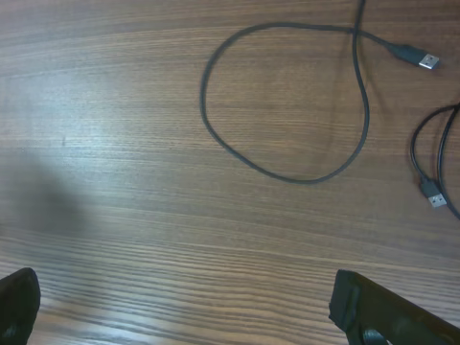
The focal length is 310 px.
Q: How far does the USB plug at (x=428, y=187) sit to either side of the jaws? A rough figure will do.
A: right 0.25 m
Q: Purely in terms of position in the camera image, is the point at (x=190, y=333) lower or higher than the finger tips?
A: lower
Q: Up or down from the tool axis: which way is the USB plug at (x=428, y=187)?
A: down
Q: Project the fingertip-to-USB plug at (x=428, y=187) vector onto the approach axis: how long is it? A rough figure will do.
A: 0.22 m
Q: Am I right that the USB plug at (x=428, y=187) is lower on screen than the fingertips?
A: no
